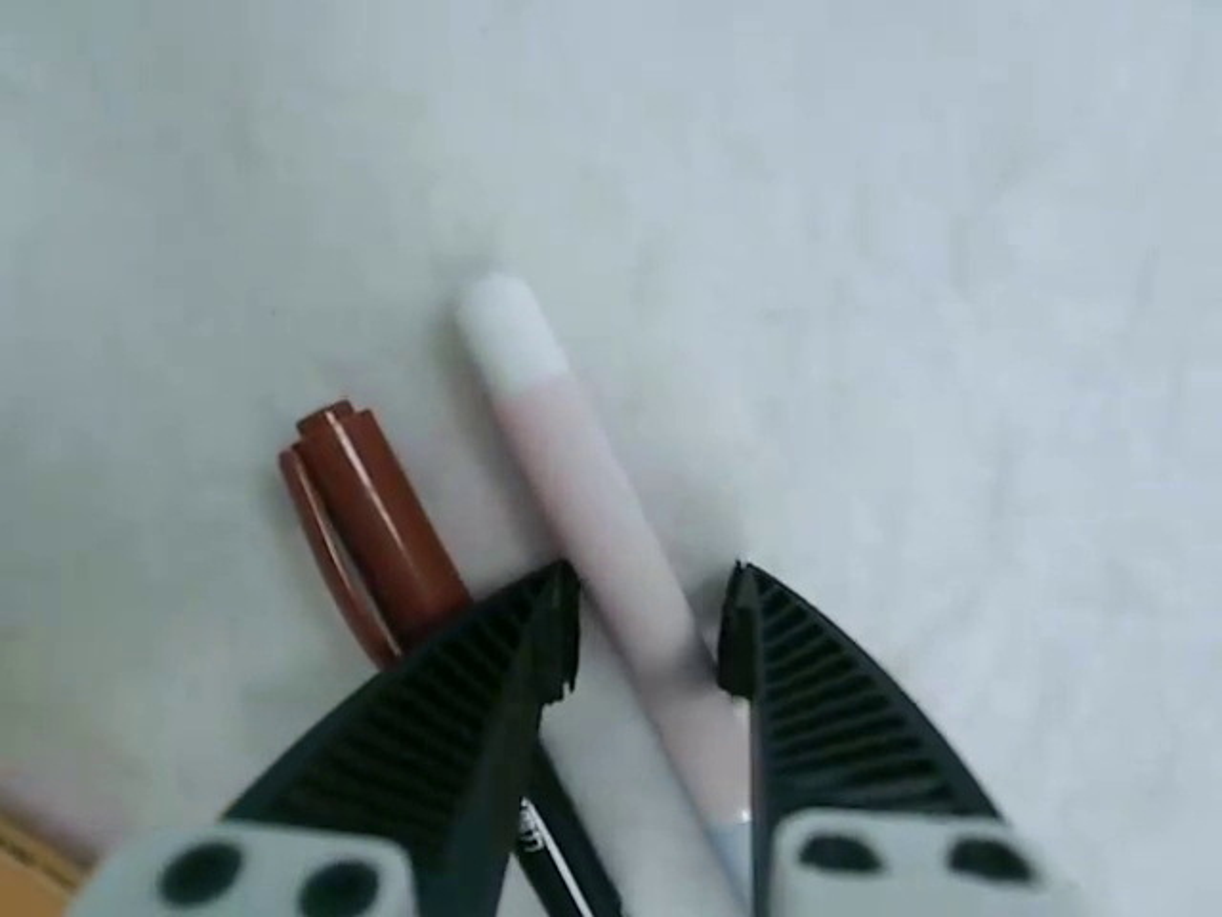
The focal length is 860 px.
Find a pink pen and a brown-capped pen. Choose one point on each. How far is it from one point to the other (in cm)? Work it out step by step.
Pink pen: at (575, 480), depth ≈ 12.9 cm
Brown-capped pen: at (373, 518), depth ≈ 12.8 cm
Offset across the image ≈ 3.0 cm
Depth offset = 12.9 − 12.8 = 0.1 cm
Total distance = √(offset across the image² + depth offset²) = √(3.0² + 0.1²) = 3.0 cm
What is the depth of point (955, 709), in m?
0.142
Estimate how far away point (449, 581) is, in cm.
13.3
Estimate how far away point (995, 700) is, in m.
0.142
